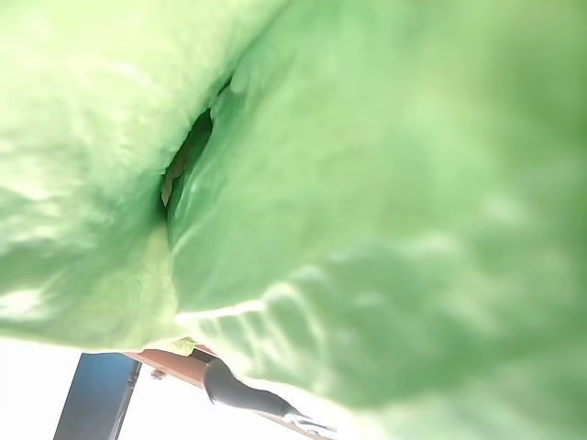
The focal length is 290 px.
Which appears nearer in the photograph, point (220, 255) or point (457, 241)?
point (457, 241)

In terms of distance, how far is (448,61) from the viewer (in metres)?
0.04

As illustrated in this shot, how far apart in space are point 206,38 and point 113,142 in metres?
0.03

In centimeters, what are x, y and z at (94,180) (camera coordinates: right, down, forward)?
(-3.5, -1.0, 5.5)

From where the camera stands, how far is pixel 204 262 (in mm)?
72

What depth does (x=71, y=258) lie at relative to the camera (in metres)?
0.06

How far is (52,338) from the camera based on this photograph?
0.06 meters

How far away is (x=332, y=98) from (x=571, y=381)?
57mm

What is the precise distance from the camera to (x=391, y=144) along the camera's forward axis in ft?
0.16

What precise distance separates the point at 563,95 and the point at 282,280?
5.1cm

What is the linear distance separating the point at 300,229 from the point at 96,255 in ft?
0.15

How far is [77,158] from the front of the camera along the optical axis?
0.167 ft

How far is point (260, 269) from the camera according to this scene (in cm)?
6.2

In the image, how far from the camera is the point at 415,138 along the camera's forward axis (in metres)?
0.05

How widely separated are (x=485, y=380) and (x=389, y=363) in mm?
15

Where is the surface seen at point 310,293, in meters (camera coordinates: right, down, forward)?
(0.006, 0.012, 0.058)

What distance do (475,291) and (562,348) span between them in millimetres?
13

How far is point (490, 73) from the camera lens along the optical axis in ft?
0.14

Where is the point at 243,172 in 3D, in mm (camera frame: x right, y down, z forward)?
(-8, -13, 61)

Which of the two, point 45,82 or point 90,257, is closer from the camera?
point 45,82

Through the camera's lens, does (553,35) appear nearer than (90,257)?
Yes
